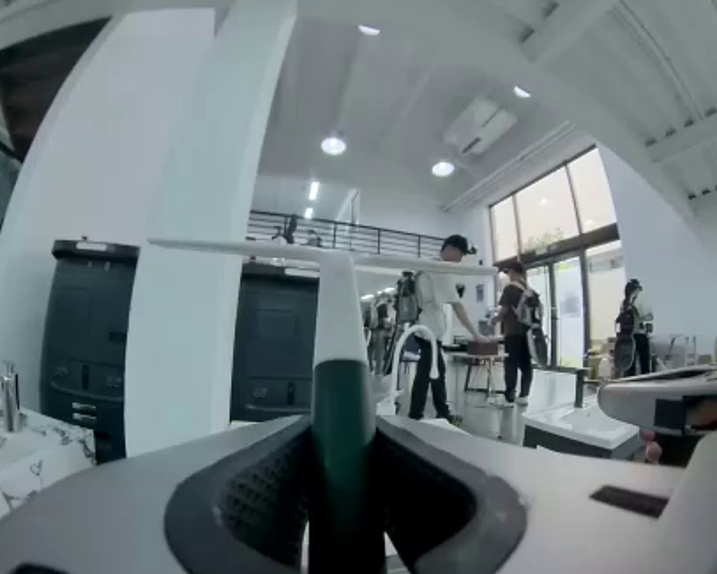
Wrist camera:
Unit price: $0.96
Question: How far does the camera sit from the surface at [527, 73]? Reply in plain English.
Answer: In camera coordinates, the surface at [527, 73] has a depth of 11.4 feet.

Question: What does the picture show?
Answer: A wide-angle view from a gripper holding a T-shaped tool with a white top and dark green handle, in a bright room where people wearing caps and backpacks stand in the background.

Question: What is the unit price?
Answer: $0.96

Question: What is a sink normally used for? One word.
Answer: Washing

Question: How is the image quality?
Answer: Slightly soft, with wide-angle distortion

